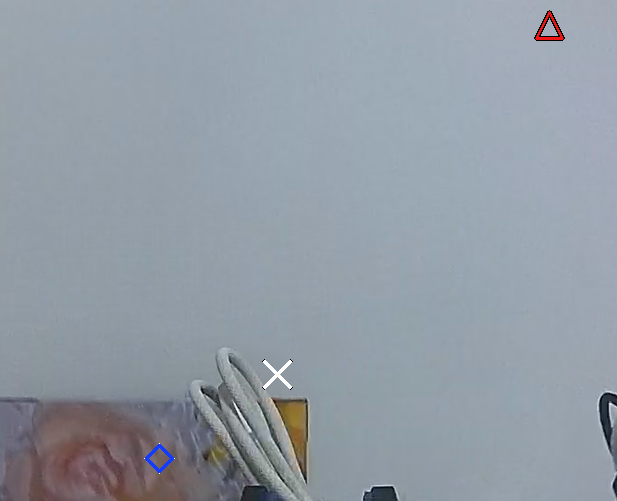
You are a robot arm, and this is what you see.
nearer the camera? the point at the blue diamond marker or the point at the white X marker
the point at the blue diamond marker

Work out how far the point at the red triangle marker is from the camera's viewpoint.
0.721 meters

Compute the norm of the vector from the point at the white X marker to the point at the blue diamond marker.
0.145 meters

